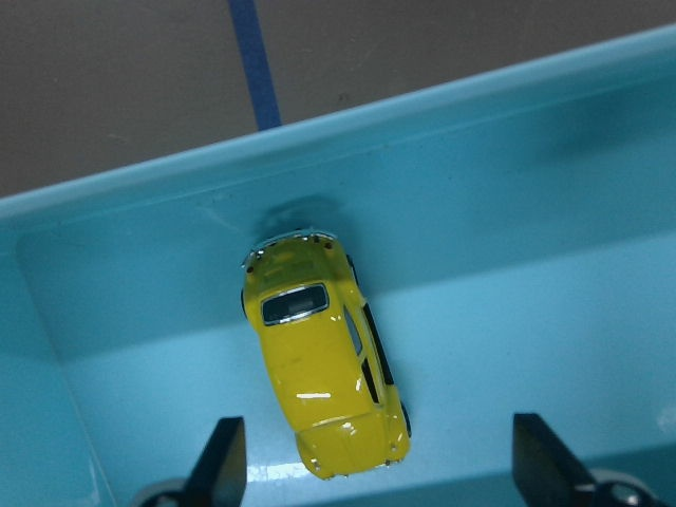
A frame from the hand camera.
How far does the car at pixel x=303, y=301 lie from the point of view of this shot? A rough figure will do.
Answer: 0.18m or so.
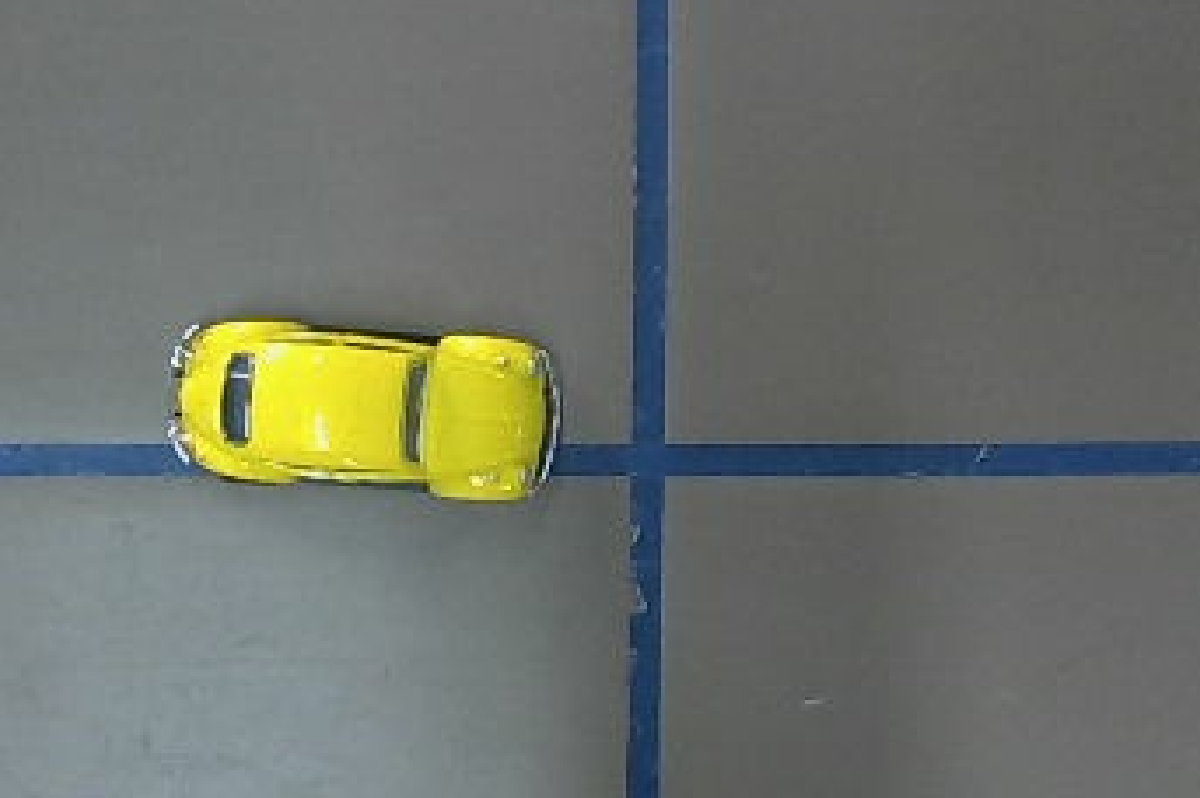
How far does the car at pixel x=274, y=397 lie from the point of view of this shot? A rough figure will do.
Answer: 0.45m or so.
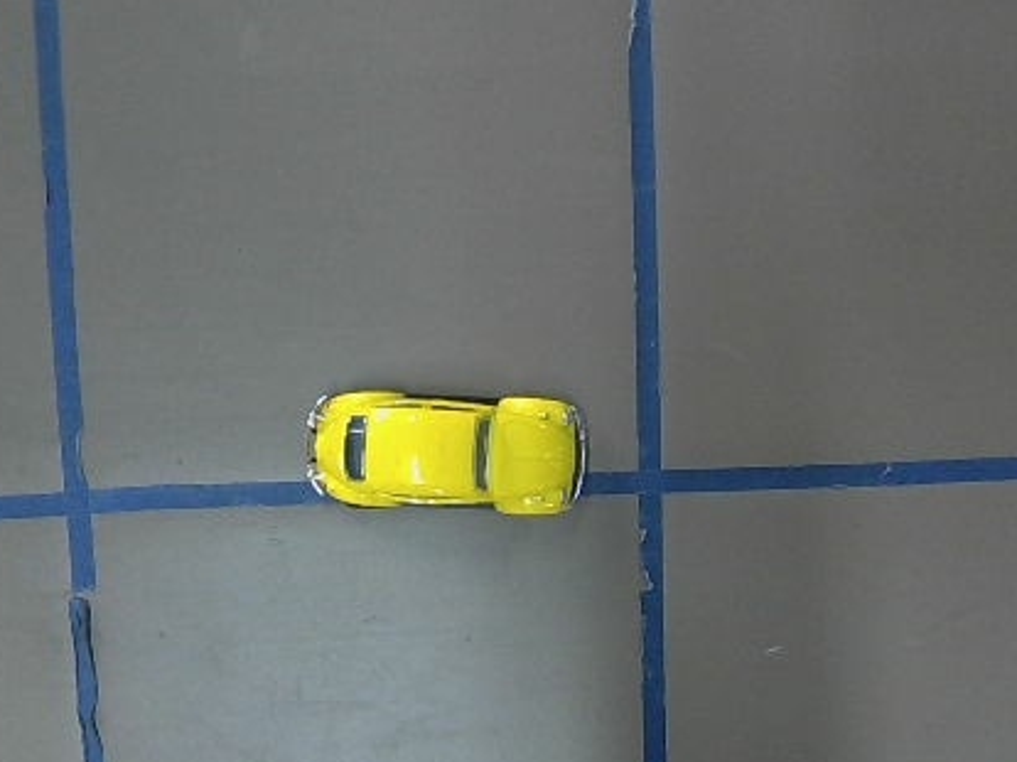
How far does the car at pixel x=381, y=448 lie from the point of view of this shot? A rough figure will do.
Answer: 0.44m or so.
